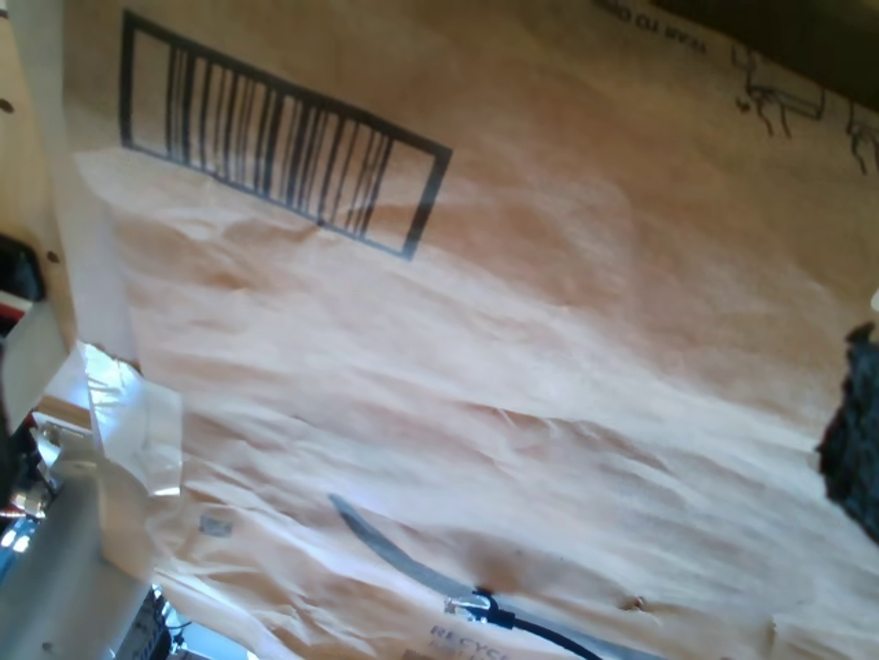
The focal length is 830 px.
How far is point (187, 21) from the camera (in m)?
0.164
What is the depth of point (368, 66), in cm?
16.3
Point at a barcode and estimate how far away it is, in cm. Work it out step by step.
Pixel: (280, 136)
Opposite edges: (120, 76), (432, 208)
Apparent size = √((432 − 120)² + (208 − 76)²) = 339 px
Actual size ≈ 7.1 cm
Distance = focal length × actual size / apparent size = 830 × 7.1 / 339 = 17.4 cm
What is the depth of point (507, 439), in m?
0.307
